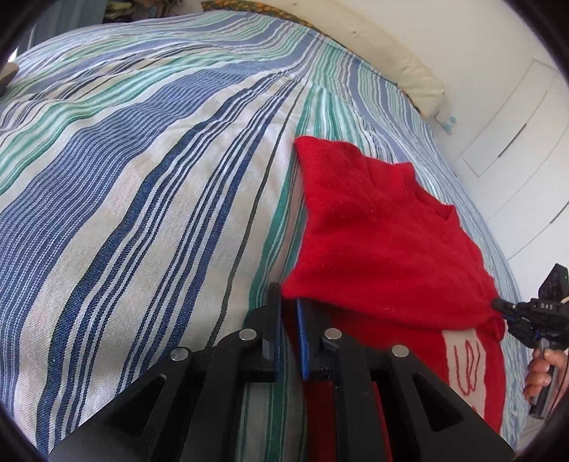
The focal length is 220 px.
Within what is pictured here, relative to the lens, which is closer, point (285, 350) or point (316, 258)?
point (285, 350)

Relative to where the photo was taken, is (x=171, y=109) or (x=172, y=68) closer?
(x=171, y=109)

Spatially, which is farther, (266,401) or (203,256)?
(203,256)

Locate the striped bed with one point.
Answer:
(149, 199)

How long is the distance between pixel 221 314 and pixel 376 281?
8.5cm

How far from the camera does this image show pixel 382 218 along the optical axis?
0.516 feet

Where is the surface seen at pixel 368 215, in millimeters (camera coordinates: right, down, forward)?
(63, -13, 148)

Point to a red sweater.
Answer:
(377, 242)

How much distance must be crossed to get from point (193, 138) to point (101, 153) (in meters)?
0.059

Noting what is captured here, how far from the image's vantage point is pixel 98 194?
72 mm

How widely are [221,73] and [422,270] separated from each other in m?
0.296

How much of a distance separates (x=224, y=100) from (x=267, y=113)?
43 millimetres

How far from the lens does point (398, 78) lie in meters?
1.029

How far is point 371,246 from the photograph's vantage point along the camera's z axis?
127 millimetres

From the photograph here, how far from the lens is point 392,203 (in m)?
0.187

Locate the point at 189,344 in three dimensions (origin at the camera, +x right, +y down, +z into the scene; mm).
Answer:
(-33, 40, 68)

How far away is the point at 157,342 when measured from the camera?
6.1 centimetres

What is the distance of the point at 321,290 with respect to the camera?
100 millimetres

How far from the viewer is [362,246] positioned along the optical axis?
0.403 ft
